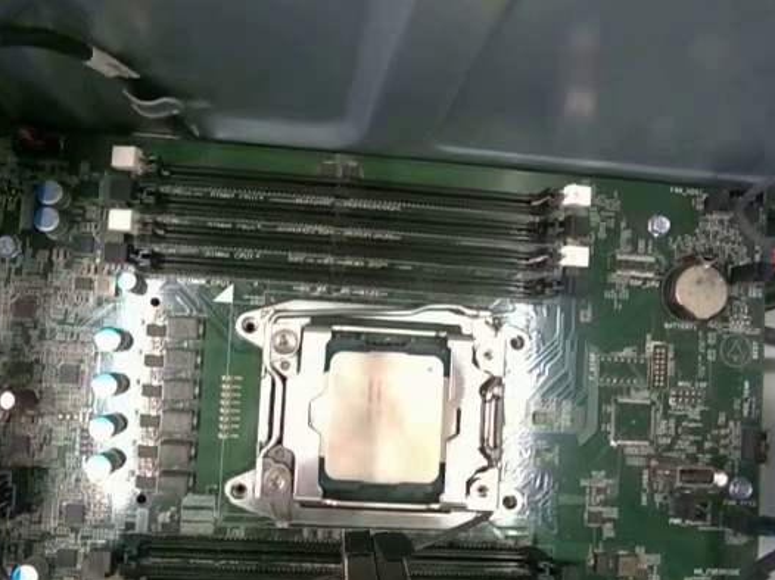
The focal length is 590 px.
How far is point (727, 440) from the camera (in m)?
0.214
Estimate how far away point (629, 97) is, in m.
0.158
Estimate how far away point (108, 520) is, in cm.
19.4
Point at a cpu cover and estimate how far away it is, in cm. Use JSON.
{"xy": [298, 415], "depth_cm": 19.4}
